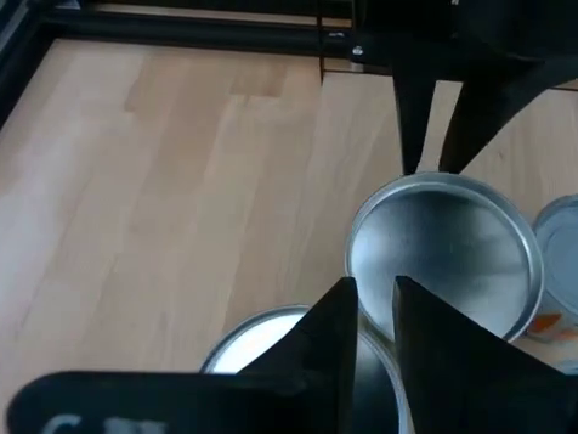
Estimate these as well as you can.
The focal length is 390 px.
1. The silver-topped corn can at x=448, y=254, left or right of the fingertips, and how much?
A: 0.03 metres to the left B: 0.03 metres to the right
B
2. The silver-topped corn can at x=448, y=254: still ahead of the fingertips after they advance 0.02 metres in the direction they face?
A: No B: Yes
B
